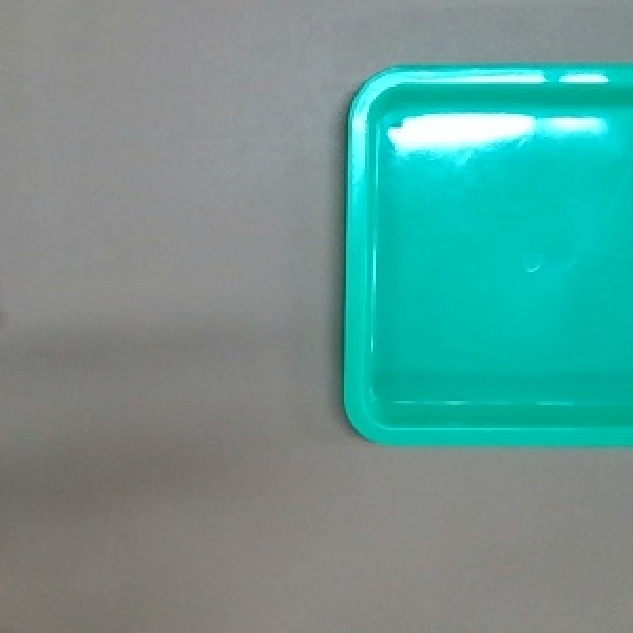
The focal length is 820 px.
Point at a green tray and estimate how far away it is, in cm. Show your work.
Position in the image: (585, 247)
Endpoints: (595, 68), (595, 444)
Size in pixels = 444 − 68 = 376 px
Real size ≈ 26.0 cm
Depth = focal length × real size ÷ size in pixels = 820 × 26.0 ÷ 376 = 56.7 cm
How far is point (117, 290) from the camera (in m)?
0.60
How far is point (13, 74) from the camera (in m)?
0.57
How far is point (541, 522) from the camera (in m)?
0.63
